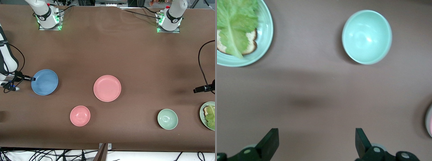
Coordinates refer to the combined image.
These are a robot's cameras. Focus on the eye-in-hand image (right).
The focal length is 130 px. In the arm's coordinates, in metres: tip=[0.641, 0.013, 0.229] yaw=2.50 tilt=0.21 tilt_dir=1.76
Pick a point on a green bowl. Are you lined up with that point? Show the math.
Green bowl: pixel (366, 36)
Where the gripper would land: (309, 85)
Error right in the picture ≈ 0.173 m
Error up in the picture ≈ 0.139 m
Picture right, in the arm's axes = (cos(yaw), sin(yaw)) = (cos(2.50), sin(2.50)) = (-0.801, 0.598)
Picture up, in the arm's axes = (-sin(yaw), cos(yaw)) = (-0.598, -0.801)
Move = error right * picture right + error up * picture up = 0.173 * (-0.801, 0.598) + 0.139 * (-0.598, -0.801) = (-0.222, -0.008) m
Target = tip + move = (0.641, 0.013) + (-0.222, -0.008) = (0.419, 0.005) m
Length of the move = sqrt((-0.222)^2 + (-0.008)^2) = 0.222 m
Lined up (within 0.02 m)? 0.222 >= 0.02, so no
